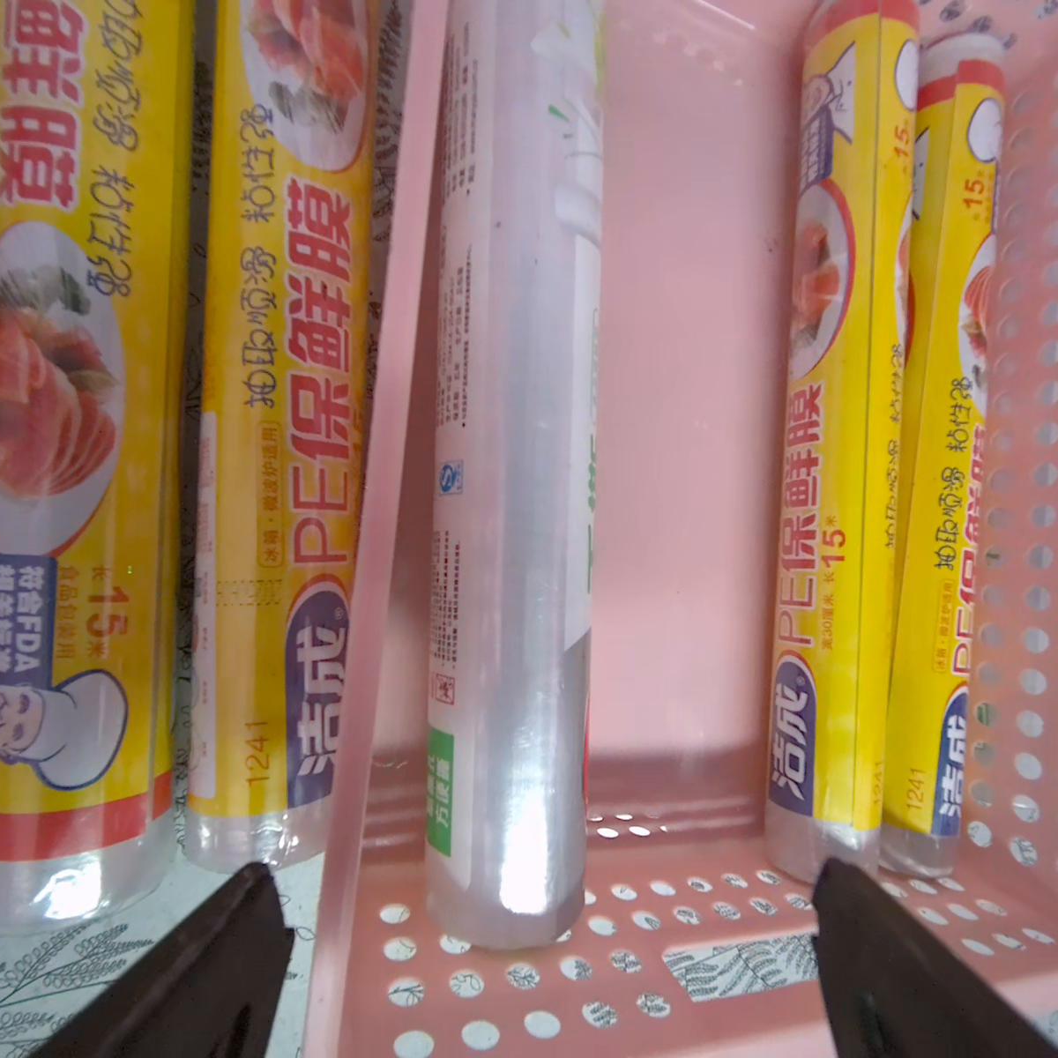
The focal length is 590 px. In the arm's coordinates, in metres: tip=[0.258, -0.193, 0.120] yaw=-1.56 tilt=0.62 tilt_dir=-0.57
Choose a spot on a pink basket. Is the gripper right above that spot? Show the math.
Pink basket: at (704, 63)
Where the gripper would land: (469, 761)
Error right in the image ≈ 0.099 m
Error up in the image ≈ 0.230 m
Image right, in the arm's axes = (cos(yaw), sin(yaw)) = (cos(-1.56), sin(-1.56)) = (0.011, -1.000)
Image up, in the arm's axes = (-sin(yaw), cos(yaw)) = (1.000, 0.011)
Move = error right × image right + error up × image up = 0.099 × (0.011, -1.000) + 0.230 × (1.000, 0.011) = (0.231, -0.096) m
New position = tip + move = (0.258, -0.193) + (0.231, -0.096) = (0.489, -0.289) m
Distance to move = √(0.231² + (-0.096)²) = 0.250 m
Lined up (within 0.02 m)? 0.250 ≥ 0.02, so no
